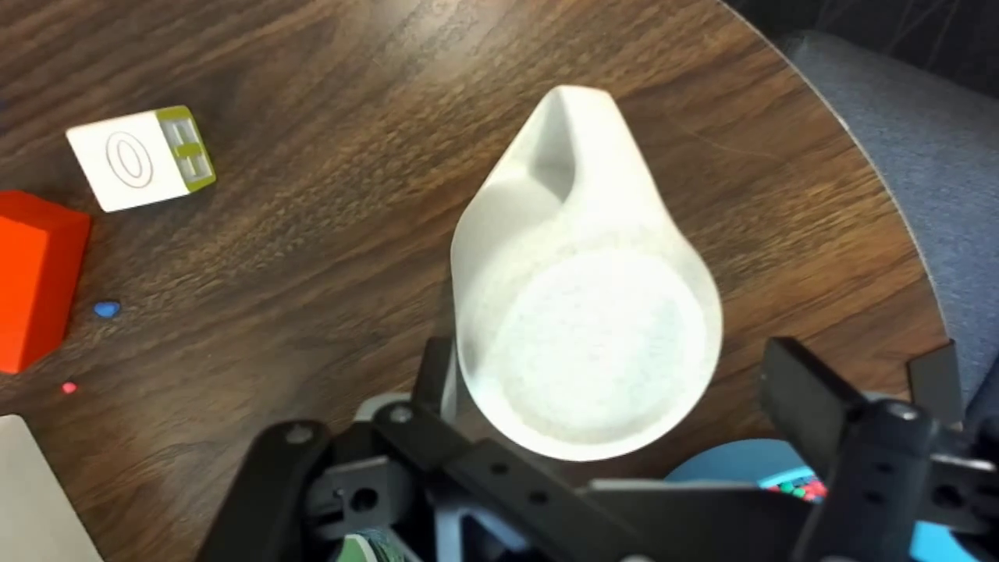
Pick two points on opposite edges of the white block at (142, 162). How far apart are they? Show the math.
Real span ~ 3.1 cm
Opposite edges: (131, 115), (152, 202)
Span in the image = sqrt((152 - 131)**2 + (202 - 115)**2) = 89 px
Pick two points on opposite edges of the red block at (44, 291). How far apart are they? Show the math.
Real span ~ 6.3 cm
Opposite edges: (44, 200), (44, 354)
Span in the image = 354 - 200 = 154 px
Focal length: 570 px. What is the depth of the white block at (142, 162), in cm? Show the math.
Depth = focal length * real span / span in the image = 570 * 3.1 / 89 = 19.9 cm
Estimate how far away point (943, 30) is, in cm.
134.4
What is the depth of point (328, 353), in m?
0.270
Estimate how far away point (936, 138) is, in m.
1.008
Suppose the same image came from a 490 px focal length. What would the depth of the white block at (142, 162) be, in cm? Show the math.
Depth = focal length * real span / span in the image = 490 * 3.1 / 89 = 17.1 cm
